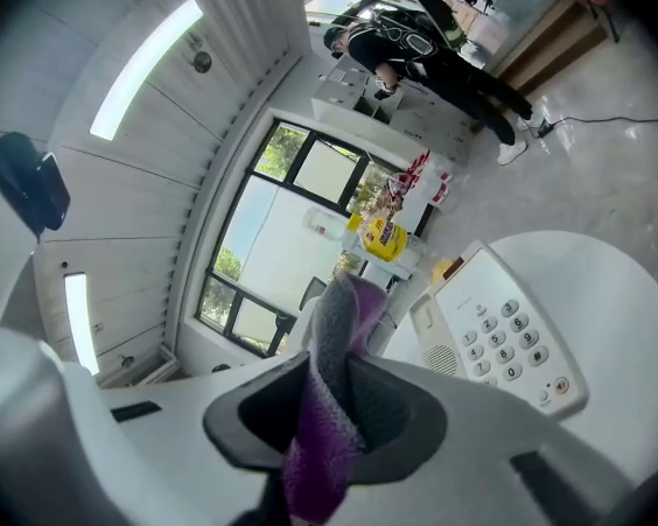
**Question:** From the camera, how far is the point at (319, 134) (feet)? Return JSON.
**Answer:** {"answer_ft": 7.4}

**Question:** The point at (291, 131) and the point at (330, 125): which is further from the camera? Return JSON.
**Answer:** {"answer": "point at (291, 131)"}

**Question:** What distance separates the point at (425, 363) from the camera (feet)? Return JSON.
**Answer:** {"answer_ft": 0.7}

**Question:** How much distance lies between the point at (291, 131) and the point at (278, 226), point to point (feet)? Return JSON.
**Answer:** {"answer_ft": 5.0}

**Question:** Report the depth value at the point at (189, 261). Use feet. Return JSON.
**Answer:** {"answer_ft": 7.2}

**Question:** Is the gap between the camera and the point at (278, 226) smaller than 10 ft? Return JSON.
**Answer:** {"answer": true}

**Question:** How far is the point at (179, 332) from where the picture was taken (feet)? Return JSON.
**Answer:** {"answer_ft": 8.0}

